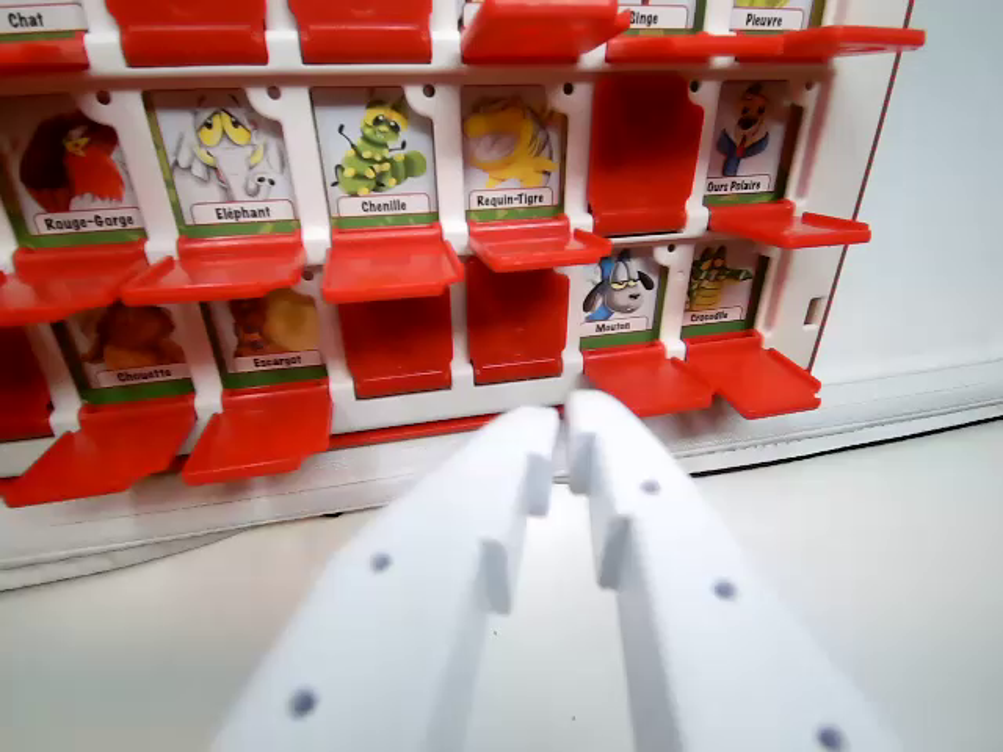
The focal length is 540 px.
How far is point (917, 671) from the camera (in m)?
0.176
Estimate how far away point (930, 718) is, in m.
0.171
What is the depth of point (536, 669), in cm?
16.3
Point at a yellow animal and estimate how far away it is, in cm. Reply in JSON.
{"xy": [510, 148], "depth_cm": 13.3}
